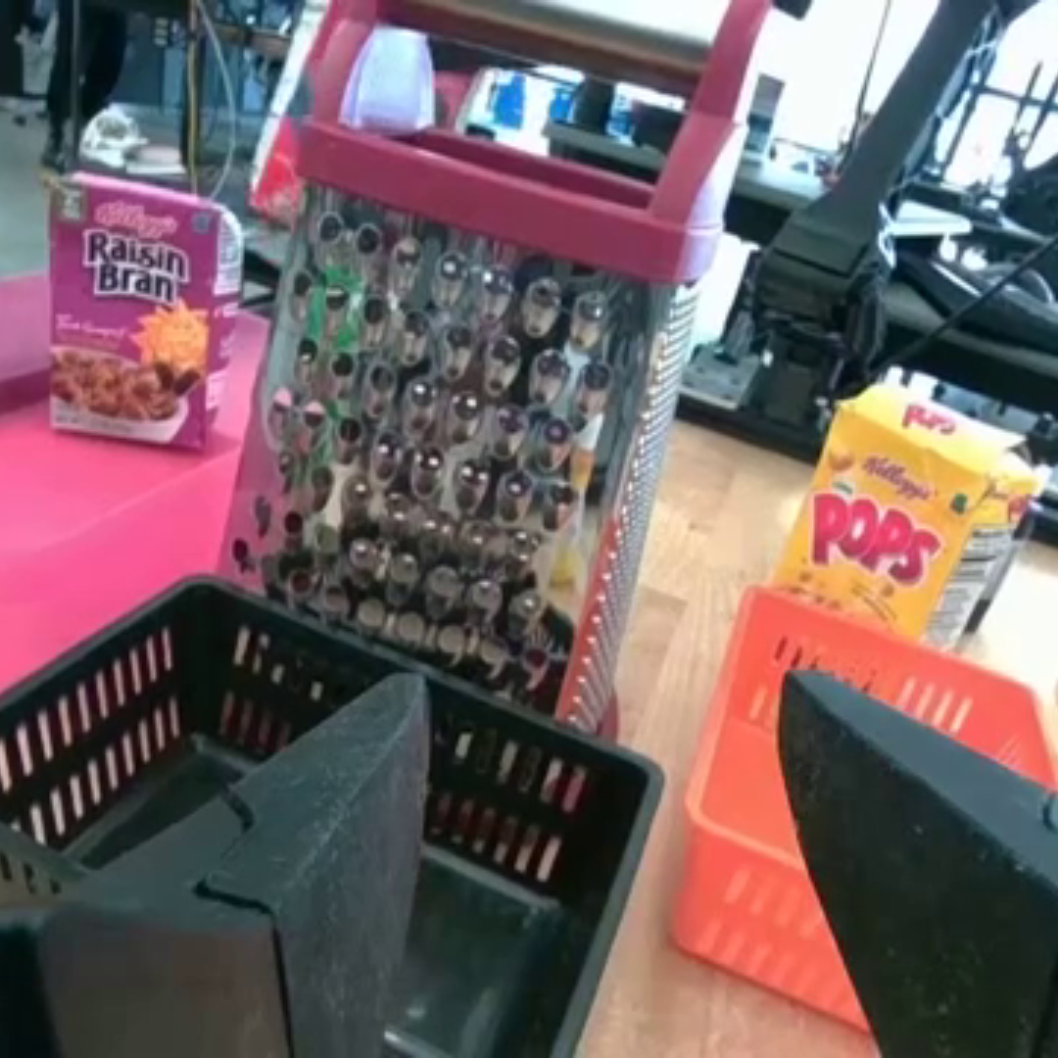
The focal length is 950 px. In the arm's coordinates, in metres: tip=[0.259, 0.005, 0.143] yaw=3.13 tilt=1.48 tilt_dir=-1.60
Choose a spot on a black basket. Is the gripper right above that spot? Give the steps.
Black basket: pixel (498, 930)
Going straight down, the gripper lands: below the picture
Error right in the picture ≈ 0.025 m
Error up in the picture ≈ 0.107 m
Picture right, in the arm's axes = (cos(yaw), sin(yaw)) = (cos(3.13), sin(3.13)) = (-1.000, 0.012)
Picture up, in the arm's axes = (-sin(yaw), cos(yaw)) = (-0.012, -1.000)
Move = error right * picture right + error up * picture up = 0.025 * (-1.000, 0.012) + 0.107 * (-0.012, -1.000) = (-0.026, -0.107) m
New position = tip + move = (0.259, 0.005) + (-0.026, -0.107) = (0.233, -0.102) m
Distance to move = sqrt((-0.026)^2 + (-0.107)^2) = 0.110 m
Lined up (within 0.02 m)? 0.110 >= 0.02, so no
